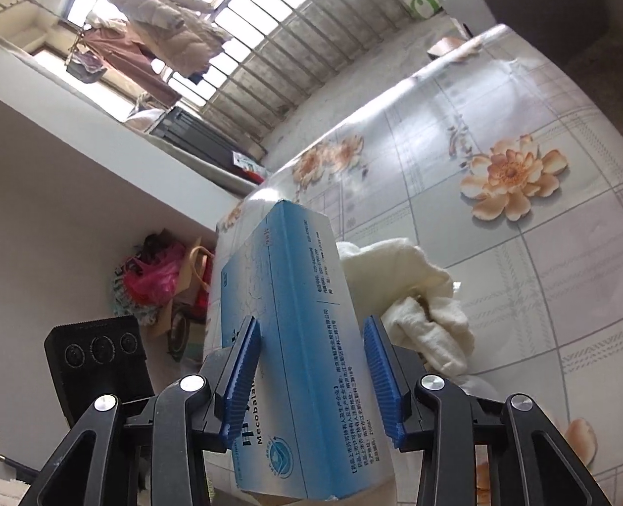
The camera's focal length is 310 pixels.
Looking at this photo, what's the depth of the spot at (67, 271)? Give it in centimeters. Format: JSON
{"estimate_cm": 127.3}
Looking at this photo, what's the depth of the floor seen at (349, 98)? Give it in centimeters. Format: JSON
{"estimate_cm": 171.7}
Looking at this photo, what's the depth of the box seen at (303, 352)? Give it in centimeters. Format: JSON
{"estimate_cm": 9.9}
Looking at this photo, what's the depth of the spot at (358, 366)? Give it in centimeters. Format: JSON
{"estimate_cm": 10.5}
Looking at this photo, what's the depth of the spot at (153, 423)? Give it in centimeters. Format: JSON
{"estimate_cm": 6.0}
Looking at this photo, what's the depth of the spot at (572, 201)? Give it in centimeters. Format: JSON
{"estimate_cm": 18.6}
